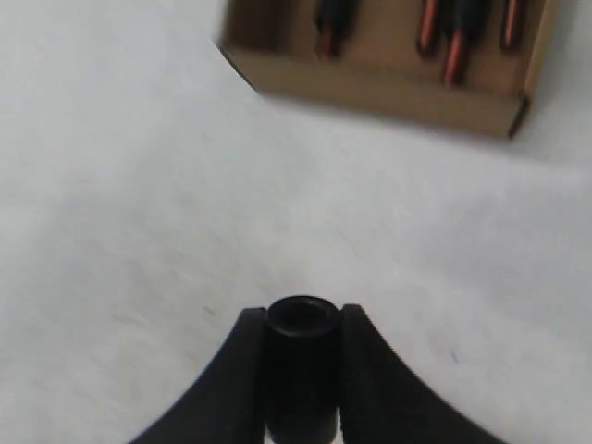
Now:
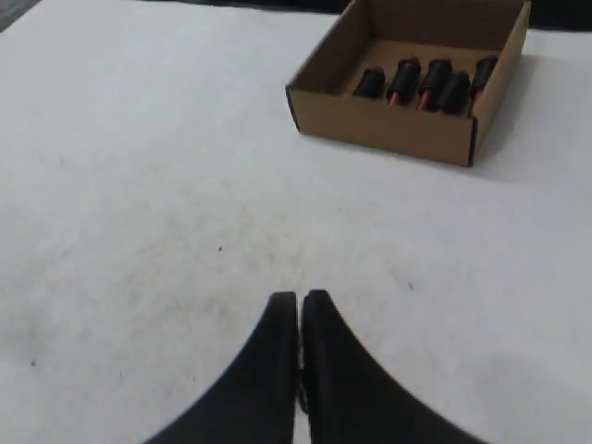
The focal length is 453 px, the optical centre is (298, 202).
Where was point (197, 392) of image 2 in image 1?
on the gripper
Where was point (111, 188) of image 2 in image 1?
[86, 228]
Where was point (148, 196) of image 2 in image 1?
[131, 237]
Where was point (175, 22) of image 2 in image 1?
out of view
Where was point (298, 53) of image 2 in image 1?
out of view
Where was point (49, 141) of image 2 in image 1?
out of view
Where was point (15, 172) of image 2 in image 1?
out of view
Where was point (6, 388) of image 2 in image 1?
out of view
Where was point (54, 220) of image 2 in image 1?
[34, 279]
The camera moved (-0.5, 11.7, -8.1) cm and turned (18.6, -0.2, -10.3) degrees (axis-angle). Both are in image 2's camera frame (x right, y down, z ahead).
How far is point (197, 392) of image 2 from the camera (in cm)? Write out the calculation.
In image 1: it moves with the camera, so can't triangulate
Estimated depth ≈ 8.0 cm
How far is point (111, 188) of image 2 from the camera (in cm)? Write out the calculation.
In image 1: (86, 228)
Lens distortion: small
Corrected for the turn = (86, 228) rotated by (-18.6, 0.2, 10.3) degrees = (60, 341)
Shift in y = 341 - 188 = 153 px
Pixels from centre = 341 - 202 = 139 px
Depth = (focal length · move down - pixels from centre · move ahead) / shift = (453 · 11.7 - 139 · (-8.1)) / 153 = (5300.1 - (-1125.9)) / 153 = 6426 / 153 = 42.0 cm
